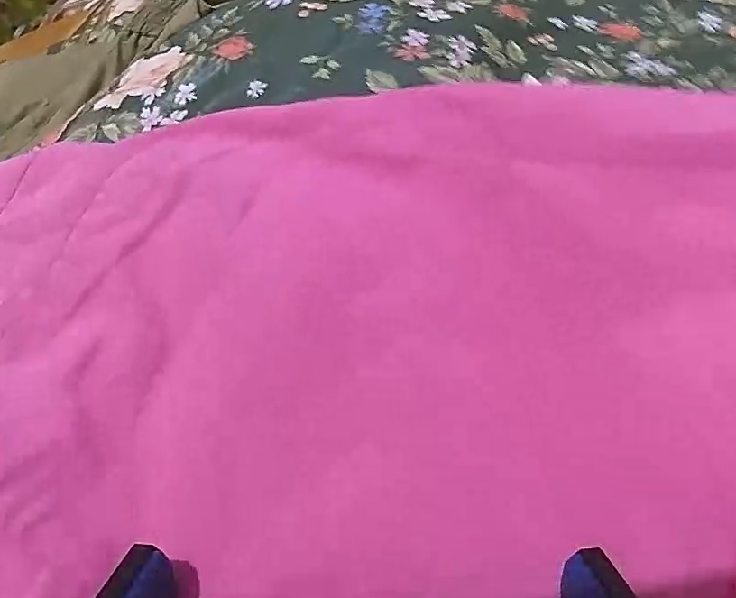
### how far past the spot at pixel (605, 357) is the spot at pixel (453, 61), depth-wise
About 116 mm.

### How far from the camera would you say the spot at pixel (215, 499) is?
117 mm, roughly.

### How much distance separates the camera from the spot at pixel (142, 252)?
I'd say 175 mm.

